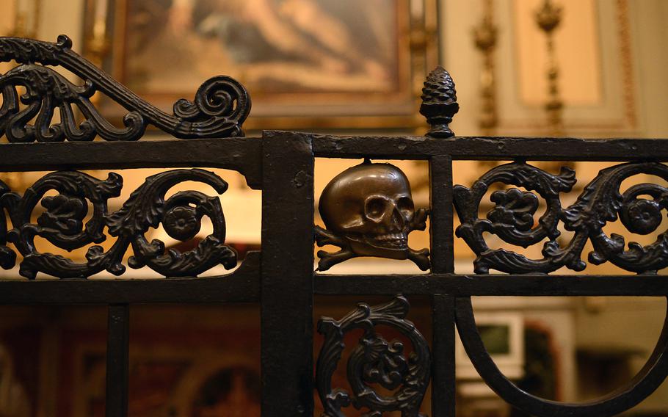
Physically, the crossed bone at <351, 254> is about 10.9 cm in length.
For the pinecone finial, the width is 3.6 cm.
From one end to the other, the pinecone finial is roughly 7.3 cm.
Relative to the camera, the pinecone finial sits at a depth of 92.5 cm.
